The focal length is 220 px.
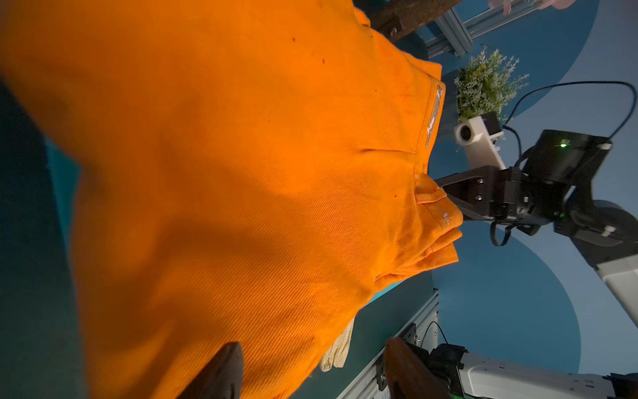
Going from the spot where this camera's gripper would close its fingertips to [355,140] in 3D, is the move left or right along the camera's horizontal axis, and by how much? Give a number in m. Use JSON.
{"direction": "right", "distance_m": 0.032}

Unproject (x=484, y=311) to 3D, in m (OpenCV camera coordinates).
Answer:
(0.516, 0.307, 0.683)

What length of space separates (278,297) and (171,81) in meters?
0.12

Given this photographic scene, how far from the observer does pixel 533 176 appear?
262 mm

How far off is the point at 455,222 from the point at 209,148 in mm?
242

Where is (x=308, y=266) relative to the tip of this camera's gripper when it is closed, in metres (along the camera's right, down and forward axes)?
(-0.005, -0.013, 0.047)

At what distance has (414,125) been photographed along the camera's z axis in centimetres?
24.1

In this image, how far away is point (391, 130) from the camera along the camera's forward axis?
0.694ft

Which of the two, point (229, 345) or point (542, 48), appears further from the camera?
point (542, 48)

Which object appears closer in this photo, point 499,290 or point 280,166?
point 280,166

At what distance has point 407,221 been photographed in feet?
0.73

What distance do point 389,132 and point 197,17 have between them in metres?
0.16

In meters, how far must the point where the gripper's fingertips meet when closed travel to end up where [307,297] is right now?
0.04

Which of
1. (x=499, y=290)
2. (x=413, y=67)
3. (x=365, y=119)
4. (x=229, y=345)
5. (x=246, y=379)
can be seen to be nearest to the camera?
(x=229, y=345)

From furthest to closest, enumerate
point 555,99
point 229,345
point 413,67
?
1. point 555,99
2. point 413,67
3. point 229,345

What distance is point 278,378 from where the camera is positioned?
12.0cm

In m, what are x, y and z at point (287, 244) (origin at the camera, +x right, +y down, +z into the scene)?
(-0.018, 0.023, 0.137)

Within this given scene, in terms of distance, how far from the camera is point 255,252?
0.13m

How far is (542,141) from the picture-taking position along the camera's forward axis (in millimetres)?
260

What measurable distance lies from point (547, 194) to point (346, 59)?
10.81 inches

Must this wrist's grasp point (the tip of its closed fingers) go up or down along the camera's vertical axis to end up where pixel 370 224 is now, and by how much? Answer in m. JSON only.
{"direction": "up", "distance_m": 0.034}

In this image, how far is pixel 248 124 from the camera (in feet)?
0.42

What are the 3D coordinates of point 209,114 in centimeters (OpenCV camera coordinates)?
(-5.7, -4.4, 11.8)

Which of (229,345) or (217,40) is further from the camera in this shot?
(217,40)

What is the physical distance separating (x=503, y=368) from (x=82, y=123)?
62.3cm

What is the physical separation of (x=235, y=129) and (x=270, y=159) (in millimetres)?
25

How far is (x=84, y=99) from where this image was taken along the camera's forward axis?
95 mm
